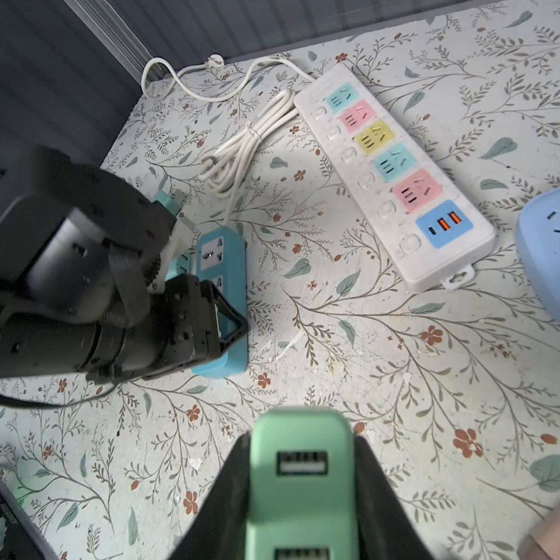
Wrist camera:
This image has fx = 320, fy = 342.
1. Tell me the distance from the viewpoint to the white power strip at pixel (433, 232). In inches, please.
10.5
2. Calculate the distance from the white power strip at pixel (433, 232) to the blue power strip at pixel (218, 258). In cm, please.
23.0
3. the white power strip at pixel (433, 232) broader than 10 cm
no
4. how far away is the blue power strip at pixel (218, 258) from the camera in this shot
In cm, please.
36.3
